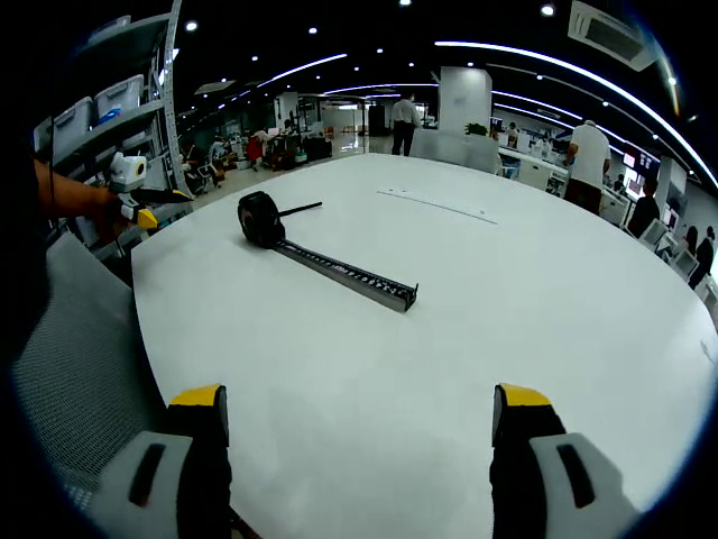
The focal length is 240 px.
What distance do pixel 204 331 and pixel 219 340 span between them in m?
0.029

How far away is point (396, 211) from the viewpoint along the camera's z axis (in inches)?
18.53

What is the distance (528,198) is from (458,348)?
0.708 metres

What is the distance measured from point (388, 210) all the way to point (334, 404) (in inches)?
15.60

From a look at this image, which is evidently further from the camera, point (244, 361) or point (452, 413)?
point (244, 361)

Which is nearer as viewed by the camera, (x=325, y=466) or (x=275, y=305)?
(x=325, y=466)

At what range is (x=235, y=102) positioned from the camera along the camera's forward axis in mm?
4397

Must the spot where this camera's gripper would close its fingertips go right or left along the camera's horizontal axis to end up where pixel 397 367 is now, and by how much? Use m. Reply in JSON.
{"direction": "right", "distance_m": 0.028}

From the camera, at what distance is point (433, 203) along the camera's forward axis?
50.7 cm

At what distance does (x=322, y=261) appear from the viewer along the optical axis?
12.57 inches

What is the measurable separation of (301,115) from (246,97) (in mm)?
1751

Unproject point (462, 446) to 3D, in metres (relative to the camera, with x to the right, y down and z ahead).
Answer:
(0.077, 0.128, 0.134)

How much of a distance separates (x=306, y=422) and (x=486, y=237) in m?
0.399

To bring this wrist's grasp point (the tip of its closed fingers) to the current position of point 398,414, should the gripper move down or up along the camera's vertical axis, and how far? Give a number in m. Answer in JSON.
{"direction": "down", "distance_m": 0.046}

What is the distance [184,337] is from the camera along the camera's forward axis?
0.218 m

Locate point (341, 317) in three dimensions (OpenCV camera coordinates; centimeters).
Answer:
(-2.1, 4.2, 24.8)

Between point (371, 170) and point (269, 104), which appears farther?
point (269, 104)

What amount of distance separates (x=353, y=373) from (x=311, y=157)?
5230 mm

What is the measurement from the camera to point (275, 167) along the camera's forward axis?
418.6cm

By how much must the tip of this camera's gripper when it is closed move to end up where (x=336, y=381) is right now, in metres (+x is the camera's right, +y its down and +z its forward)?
(-0.026, 0.027, 0.063)

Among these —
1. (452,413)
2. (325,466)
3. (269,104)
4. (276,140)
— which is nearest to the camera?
(325,466)

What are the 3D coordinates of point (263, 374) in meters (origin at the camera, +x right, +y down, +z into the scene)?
(-0.090, 0.089, 0.190)

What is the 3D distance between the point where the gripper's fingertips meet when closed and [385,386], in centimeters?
6.7

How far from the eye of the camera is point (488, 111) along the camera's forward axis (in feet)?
12.915

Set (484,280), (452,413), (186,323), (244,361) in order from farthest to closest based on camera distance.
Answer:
1. (484,280)
2. (186,323)
3. (244,361)
4. (452,413)

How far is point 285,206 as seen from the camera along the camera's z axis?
522 mm

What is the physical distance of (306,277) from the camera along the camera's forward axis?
0.992ft
